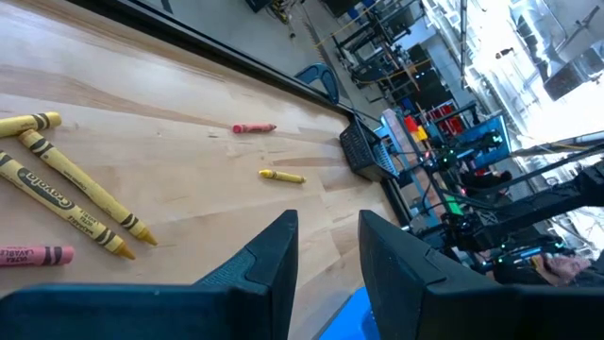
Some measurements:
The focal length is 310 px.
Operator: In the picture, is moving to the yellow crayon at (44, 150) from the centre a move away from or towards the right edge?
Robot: away from
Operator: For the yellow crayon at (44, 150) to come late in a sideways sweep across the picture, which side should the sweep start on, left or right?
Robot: right
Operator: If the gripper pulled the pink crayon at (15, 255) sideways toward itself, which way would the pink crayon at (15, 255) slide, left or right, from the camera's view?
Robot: right
